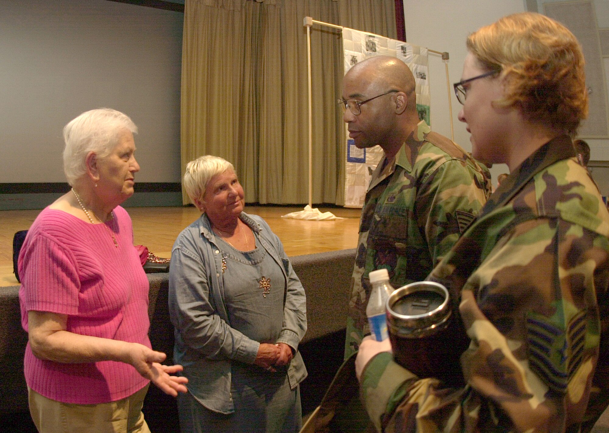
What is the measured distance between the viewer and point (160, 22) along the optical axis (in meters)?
6.98

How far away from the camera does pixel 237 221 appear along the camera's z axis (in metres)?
2.11

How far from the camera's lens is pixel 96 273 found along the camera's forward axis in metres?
1.38

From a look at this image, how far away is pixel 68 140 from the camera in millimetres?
1503

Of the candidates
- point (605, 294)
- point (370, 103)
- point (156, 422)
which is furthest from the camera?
point (156, 422)

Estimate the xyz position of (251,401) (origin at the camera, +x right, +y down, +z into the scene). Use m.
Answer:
(-0.20, 0.70, 1.92)

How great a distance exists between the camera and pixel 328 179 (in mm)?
7629

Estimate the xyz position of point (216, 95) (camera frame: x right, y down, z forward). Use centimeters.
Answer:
(-124, -169, 705)

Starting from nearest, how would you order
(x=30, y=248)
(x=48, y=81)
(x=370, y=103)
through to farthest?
(x=30, y=248) → (x=370, y=103) → (x=48, y=81)

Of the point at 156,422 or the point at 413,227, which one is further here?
the point at 156,422

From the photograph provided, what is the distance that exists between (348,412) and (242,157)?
6.69 meters

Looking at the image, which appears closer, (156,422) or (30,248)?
(30,248)

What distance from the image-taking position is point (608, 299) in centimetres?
68

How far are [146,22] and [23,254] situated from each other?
633 centimetres

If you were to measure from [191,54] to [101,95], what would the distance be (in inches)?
52.1

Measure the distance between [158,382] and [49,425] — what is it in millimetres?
355

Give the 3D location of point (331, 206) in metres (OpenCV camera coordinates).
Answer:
(0.41, -0.15, 7.68)

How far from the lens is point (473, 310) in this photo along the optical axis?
64 centimetres

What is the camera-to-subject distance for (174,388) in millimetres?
1336

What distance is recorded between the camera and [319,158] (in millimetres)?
7508

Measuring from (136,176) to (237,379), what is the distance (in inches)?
219

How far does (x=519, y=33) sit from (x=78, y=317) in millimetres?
1254

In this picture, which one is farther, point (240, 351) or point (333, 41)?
point (333, 41)
